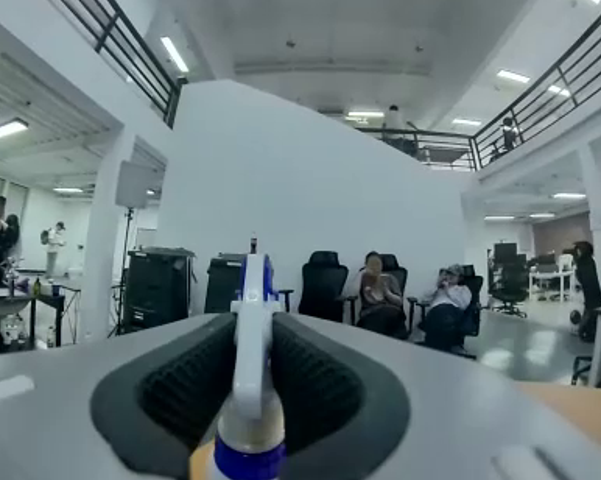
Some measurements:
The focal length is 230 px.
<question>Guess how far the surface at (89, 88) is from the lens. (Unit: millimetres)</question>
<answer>1249 millimetres</answer>
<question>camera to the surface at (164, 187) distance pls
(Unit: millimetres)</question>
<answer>2523 millimetres</answer>
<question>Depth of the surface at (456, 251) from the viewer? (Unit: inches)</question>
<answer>101.2 inches</answer>
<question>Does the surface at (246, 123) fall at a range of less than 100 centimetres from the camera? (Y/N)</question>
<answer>N</answer>
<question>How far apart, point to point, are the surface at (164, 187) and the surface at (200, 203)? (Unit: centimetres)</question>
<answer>54.9 centimetres</answer>
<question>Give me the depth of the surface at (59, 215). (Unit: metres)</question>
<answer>3.989 metres</answer>
